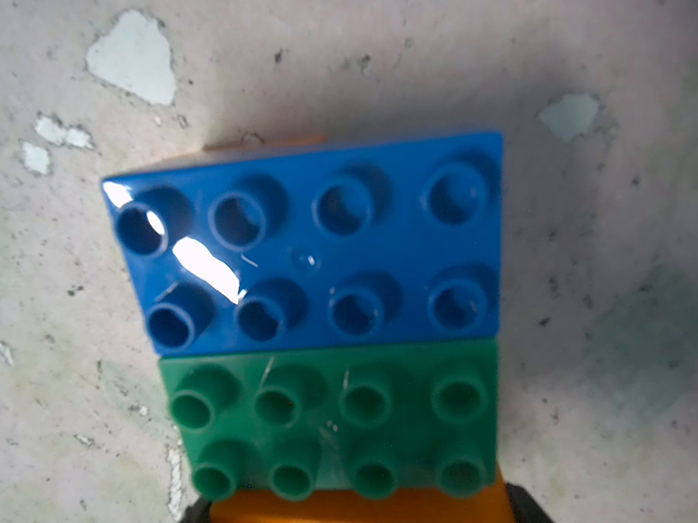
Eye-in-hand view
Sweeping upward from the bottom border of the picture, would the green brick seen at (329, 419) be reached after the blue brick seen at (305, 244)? no
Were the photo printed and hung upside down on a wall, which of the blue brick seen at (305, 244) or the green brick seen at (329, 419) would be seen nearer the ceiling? the green brick
